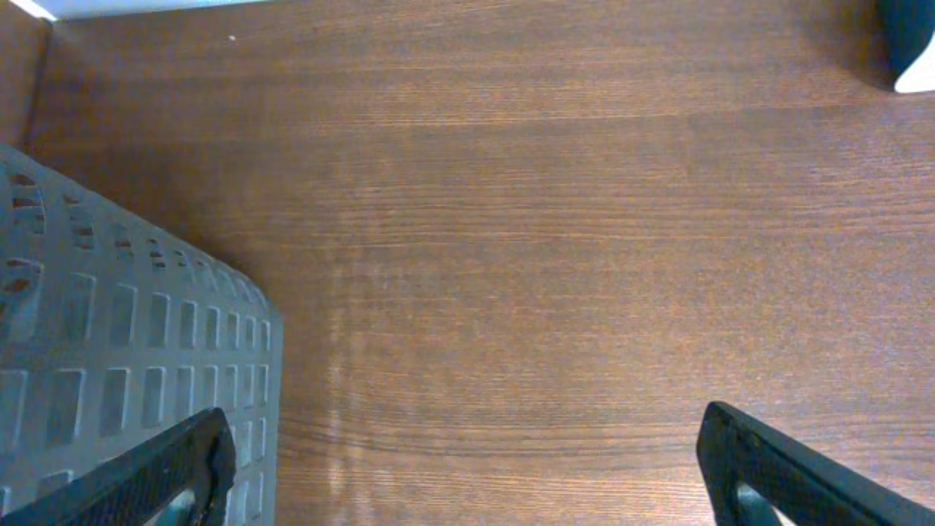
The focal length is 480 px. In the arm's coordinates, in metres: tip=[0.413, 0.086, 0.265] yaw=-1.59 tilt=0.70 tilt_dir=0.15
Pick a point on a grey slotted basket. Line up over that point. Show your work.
Grey slotted basket: pixel (140, 328)
Spot straight below the gripper: (518, 390)
Offset right in the picture ≈ -0.168 m
Offset up in the picture ≈ 0.031 m
Picture right, in the arm's axes = (cos(yaw), sin(yaw)) = (cos(-1.59), sin(-1.59)) = (-0.019, -1.000)
Picture up, in the arm's axes = (-sin(yaw), cos(yaw)) = (1.000, -0.019)
Move = offset right · picture right + offset up · picture up = -0.168 · (-0.019, -1.000) + 0.031 · (1.000, -0.019) = (0.034, 0.167) m
Target = tip + move = (0.413, 0.086) + (0.034, 0.167) = (0.447, 0.253) m
Length of the move = √(0.034² + 0.167²) = 0.170 m
Lined up to begin with (within 0.02 m)? 0.170 ≥ 0.02, so no
